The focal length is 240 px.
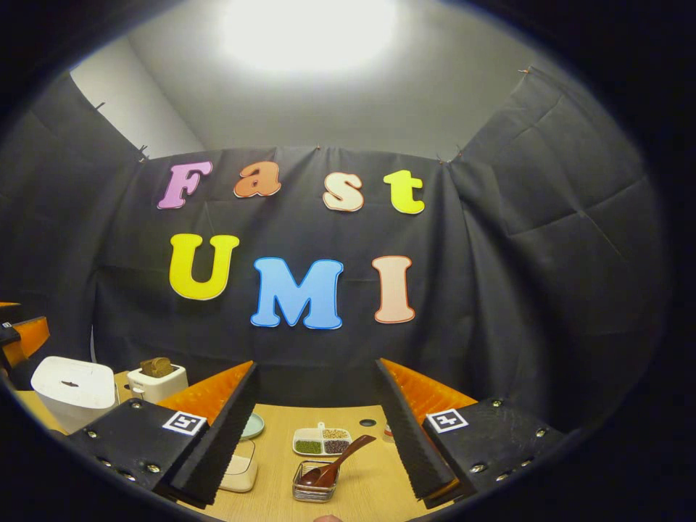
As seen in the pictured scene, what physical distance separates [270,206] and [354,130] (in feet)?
6.040

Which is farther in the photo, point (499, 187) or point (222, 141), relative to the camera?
point (222, 141)

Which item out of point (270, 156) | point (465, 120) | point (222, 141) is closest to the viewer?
point (270, 156)

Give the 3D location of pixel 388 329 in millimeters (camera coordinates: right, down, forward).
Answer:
(167, 302, 875)

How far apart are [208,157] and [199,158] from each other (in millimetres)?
59

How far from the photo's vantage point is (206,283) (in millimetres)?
821

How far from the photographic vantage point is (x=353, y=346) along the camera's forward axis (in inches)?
33.17

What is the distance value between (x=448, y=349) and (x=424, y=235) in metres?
0.559

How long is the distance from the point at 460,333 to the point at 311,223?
2.650ft

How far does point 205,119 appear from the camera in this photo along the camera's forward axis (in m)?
1.860

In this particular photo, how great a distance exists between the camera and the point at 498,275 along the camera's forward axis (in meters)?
0.777

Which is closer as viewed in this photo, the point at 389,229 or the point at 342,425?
the point at 342,425

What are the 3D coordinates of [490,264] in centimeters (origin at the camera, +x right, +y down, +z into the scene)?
(58.5, 1.6, 82.2)

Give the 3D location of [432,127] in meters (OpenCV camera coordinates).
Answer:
(0.959, -1.591, 1.978)

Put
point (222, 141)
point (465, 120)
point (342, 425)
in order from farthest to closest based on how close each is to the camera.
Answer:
point (222, 141)
point (465, 120)
point (342, 425)

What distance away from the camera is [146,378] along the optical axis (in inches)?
14.91

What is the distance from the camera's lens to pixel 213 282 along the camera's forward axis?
82.9cm

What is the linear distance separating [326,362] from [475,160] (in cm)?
127.2

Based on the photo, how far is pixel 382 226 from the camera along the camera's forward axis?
3.289ft

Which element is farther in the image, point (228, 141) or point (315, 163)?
point (228, 141)

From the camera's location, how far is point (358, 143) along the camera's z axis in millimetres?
2344

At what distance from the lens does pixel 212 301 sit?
808mm

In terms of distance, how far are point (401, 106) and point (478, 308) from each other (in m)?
2.146
